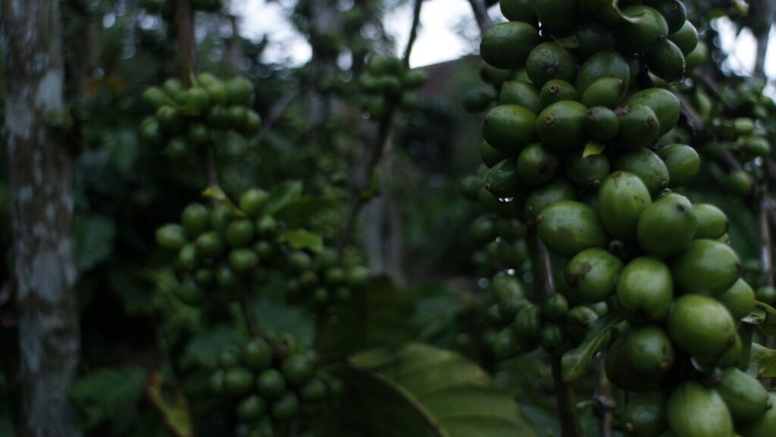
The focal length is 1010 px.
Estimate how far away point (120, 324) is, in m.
0.601
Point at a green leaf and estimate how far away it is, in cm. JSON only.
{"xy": [368, 320], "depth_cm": 45.9}
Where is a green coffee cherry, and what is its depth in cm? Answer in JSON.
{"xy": [702, 326], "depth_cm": 23.1}
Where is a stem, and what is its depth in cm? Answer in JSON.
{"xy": [367, 179], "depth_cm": 40.7}
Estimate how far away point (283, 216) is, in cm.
36.7
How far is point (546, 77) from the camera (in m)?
0.265
